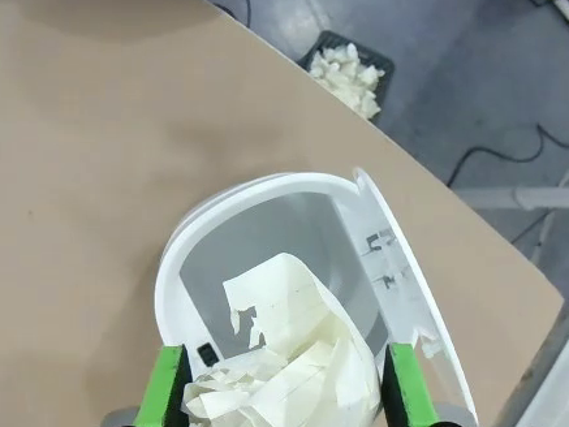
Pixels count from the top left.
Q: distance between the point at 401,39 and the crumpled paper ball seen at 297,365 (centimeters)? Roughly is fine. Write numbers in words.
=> One hundred thirty-six centimetres
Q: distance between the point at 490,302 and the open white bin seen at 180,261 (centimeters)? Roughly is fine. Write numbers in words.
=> Thirty-one centimetres
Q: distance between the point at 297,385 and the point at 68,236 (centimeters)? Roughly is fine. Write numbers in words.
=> Twenty-six centimetres
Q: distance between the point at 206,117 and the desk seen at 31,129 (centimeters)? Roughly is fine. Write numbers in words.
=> Thirteen centimetres
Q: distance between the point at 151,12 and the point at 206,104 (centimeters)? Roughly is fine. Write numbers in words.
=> Nine centimetres
